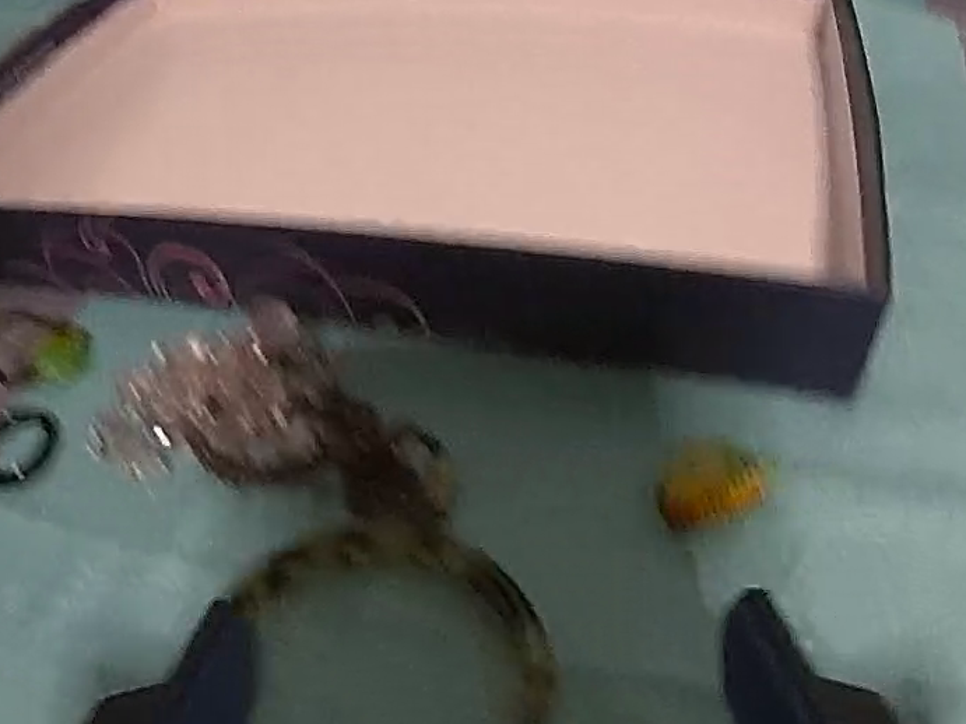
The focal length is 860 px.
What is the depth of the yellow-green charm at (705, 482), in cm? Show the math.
Physical size ~ 2.0 cm
Opposite edges: (656, 495), (764, 468)
Size in the image = sqrt((764 - 656)**2 + (495 - 468)**2) = 111 px
Distance from the camera = focal length * physical size / size in the image = 860 * 2.0 / 111 = 15.5 cm
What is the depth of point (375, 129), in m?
0.26
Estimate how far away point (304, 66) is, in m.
0.29
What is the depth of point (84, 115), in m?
0.29
